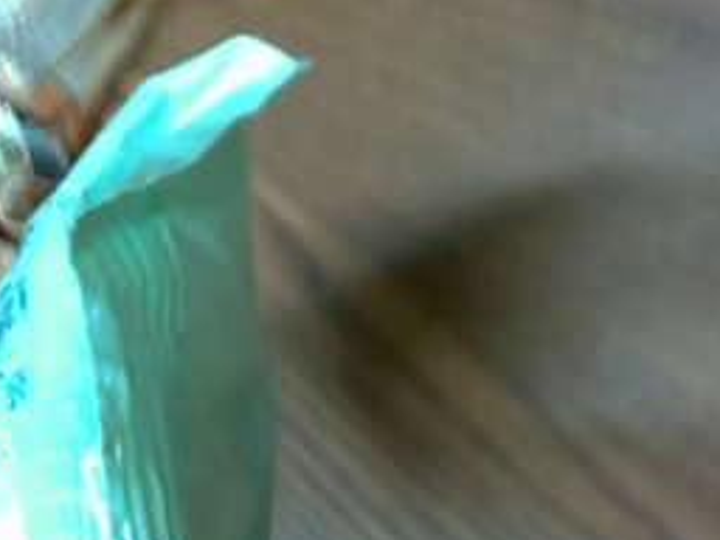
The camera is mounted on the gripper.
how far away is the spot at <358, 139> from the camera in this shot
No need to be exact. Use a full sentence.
The distance between the lens and the spot at <358, 139> is 9 inches.
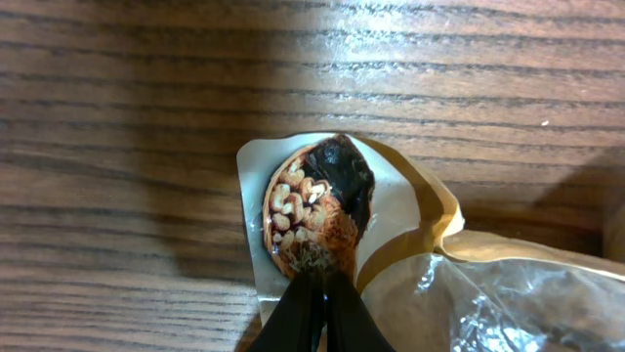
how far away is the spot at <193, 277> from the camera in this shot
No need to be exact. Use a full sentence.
The distance between the lens and the spot at <193, 277> is 4 inches.
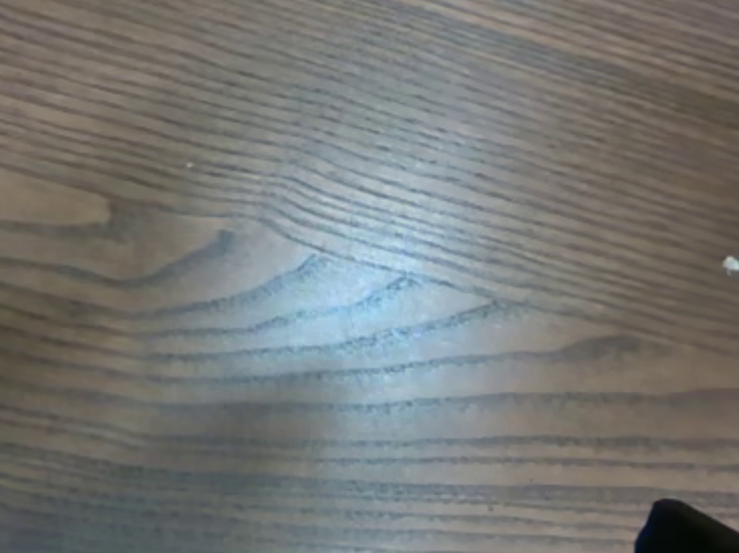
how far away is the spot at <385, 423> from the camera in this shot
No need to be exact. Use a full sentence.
The distance between the lens and the spot at <385, 423> is 9 inches.
